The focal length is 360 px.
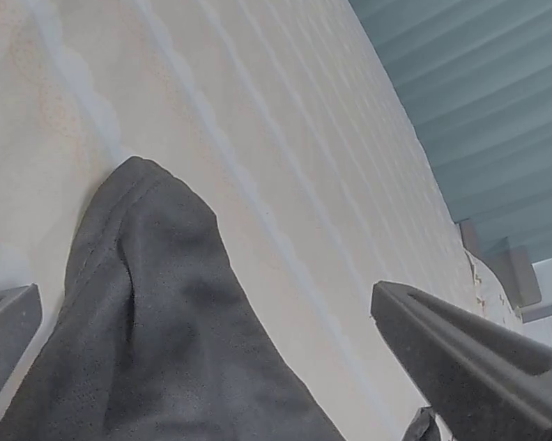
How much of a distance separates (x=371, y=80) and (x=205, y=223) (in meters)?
0.706

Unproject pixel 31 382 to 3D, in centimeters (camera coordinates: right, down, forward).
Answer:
(-7.3, 5.6, 9.8)

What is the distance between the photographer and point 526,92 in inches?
48.85

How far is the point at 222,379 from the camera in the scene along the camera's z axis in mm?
151

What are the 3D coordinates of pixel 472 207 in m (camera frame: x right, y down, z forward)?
(0.907, -0.023, 1.639)

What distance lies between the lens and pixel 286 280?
25.3 cm

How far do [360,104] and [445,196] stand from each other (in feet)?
3.919

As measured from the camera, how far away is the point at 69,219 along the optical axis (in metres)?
0.126

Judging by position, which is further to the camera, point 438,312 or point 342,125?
point 342,125

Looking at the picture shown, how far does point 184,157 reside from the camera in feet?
0.625

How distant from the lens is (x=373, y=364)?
0.351 metres

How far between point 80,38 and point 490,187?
173.5 centimetres

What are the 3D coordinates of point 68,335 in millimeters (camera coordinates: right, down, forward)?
(-68, 43, 112)

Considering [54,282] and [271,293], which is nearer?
[54,282]

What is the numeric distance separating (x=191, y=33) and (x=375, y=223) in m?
0.327

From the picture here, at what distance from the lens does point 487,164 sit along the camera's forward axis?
1.469 meters

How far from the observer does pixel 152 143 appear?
0.565ft

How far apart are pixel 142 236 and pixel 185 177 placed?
2.29 inches

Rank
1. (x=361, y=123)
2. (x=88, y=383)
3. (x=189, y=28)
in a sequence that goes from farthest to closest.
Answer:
(x=361, y=123) > (x=189, y=28) > (x=88, y=383)

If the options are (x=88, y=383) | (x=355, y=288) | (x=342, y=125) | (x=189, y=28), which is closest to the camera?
(x=88, y=383)

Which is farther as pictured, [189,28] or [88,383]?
[189,28]

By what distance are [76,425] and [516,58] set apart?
1585mm

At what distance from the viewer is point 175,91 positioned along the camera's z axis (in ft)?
0.637
